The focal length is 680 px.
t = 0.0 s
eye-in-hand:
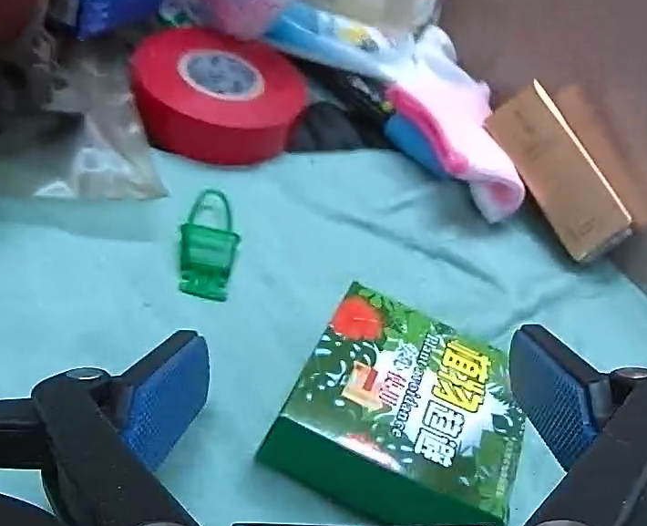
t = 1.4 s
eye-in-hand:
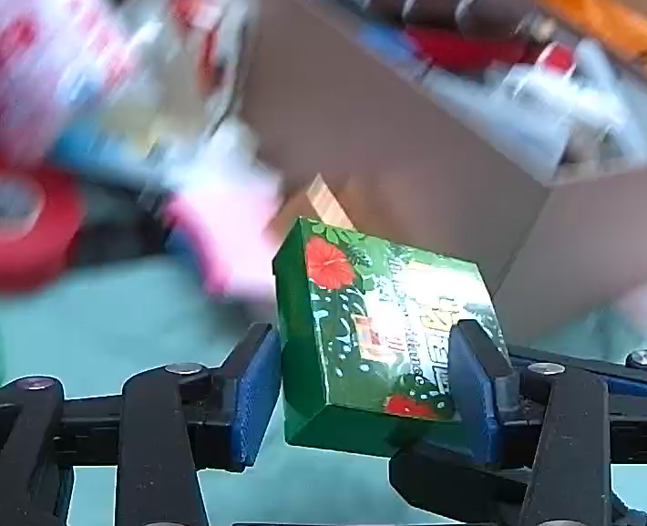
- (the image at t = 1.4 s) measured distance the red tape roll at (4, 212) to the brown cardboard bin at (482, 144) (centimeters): 20
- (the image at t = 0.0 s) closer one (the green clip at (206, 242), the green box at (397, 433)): green box
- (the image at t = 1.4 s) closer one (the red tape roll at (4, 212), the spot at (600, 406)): spot at (600, 406)
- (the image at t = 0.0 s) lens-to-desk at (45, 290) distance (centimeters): 18
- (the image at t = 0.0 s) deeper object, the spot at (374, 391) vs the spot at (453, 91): spot at (453, 91)
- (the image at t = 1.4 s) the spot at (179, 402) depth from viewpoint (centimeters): 10
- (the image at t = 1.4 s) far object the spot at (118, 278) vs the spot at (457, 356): spot at (118, 278)
